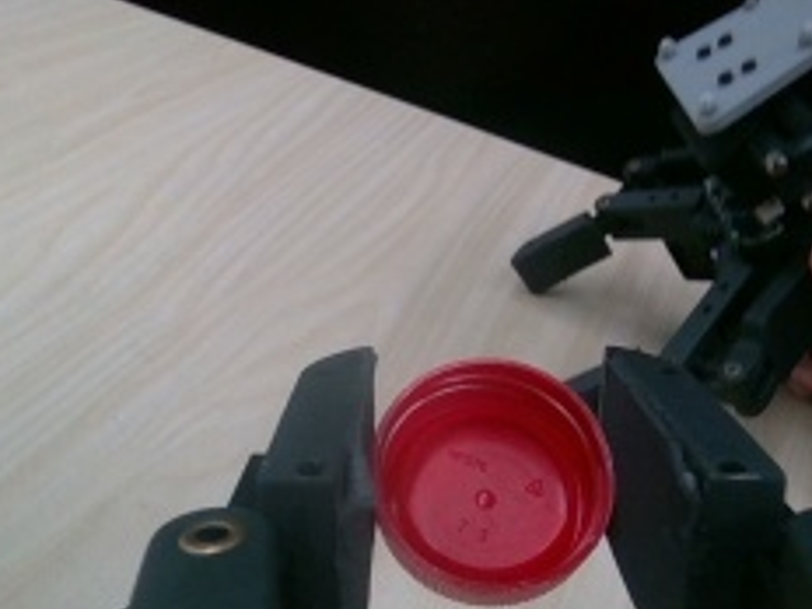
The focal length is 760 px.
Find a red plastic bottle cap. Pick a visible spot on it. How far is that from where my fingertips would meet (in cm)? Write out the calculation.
Where the fingertips would meet: at (481, 414), depth ≈ 11.4 cm
Red plastic bottle cap: at (488, 481), depth ≈ 9.5 cm
Forward = object depth − fingertip depth = 9.5 − 11.4 = -1.9 cm
Right of the fingertips ≈ -0.1 cm
Down from the fingertips ≈ 0.7 cm
Straight-line distance = √(forward² + right² + down²) = √((-1.9)² + (-0.1)² + 0.7²) = 2.0 cm
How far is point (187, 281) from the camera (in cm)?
30.8
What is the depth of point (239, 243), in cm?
33.3
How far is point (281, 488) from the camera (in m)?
0.073
